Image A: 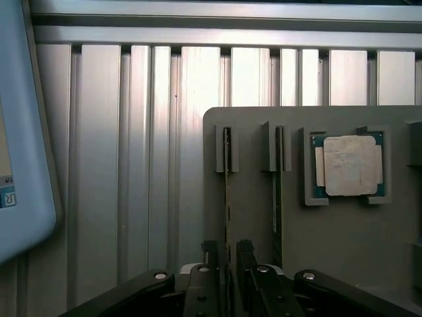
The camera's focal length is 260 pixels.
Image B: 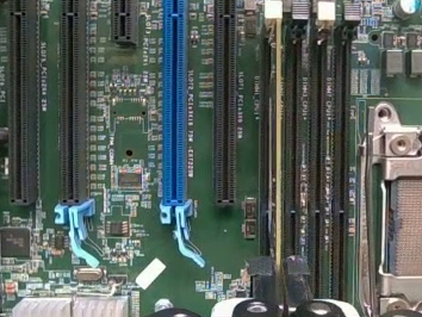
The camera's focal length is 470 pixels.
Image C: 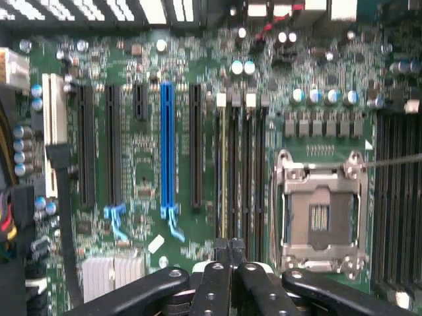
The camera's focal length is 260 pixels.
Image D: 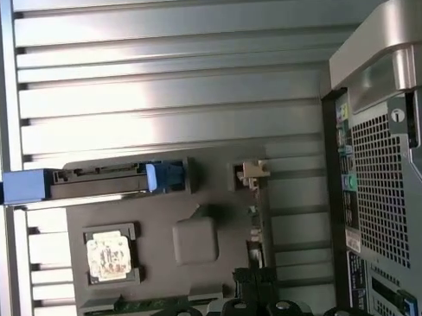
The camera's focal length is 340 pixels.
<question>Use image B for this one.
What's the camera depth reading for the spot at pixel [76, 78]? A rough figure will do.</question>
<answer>19 cm or so.</answer>
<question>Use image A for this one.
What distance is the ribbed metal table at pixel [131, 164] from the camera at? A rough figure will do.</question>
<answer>21 cm.</answer>
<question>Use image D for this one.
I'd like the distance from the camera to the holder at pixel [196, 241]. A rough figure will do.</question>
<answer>Roughly 23 cm.</answer>
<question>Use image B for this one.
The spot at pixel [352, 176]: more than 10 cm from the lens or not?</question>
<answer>yes</answer>
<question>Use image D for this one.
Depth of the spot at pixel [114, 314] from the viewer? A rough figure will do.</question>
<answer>Roughly 34 cm from the viewpoint.</answer>
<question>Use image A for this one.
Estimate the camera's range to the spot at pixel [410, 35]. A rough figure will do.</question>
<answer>The depth is 21 cm.</answer>
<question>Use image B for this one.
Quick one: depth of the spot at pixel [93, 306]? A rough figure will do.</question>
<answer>20 cm.</answer>
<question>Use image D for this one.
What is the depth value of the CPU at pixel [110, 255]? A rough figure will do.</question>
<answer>Maybe 35 cm.</answer>
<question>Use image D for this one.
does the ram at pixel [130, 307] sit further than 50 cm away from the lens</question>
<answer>no</answer>
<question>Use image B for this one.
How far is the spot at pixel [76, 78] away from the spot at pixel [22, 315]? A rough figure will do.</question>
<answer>10 cm or so.</answer>
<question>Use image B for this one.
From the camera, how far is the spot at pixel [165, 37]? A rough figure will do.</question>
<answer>The depth is 19 cm.</answer>
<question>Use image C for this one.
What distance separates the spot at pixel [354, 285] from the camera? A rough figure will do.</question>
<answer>Approximately 21 cm.</answer>
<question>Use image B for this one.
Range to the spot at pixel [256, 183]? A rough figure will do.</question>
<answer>Roughly 20 cm.</answer>
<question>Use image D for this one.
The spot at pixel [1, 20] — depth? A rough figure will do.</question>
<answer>It's 40 cm away.</answer>
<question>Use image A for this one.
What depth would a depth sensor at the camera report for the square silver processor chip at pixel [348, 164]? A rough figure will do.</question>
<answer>19 cm.</answer>
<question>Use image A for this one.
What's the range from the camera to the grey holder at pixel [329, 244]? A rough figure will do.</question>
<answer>Around 20 cm.</answer>
